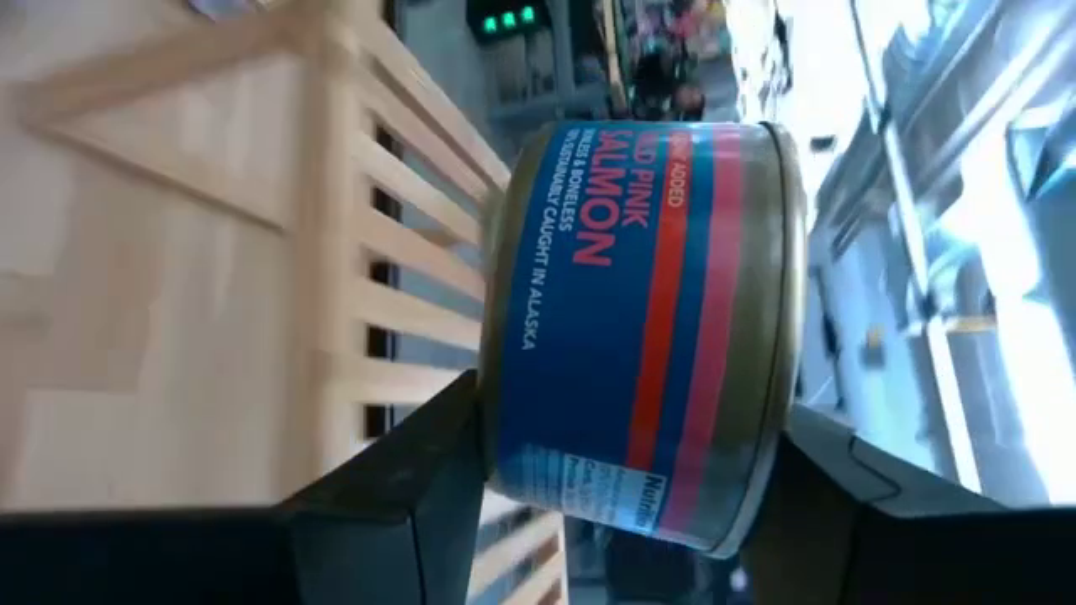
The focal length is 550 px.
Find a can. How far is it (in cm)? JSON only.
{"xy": [648, 237], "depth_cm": 8.1}
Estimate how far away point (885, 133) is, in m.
3.737
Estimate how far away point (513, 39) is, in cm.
349.2
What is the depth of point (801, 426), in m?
0.075
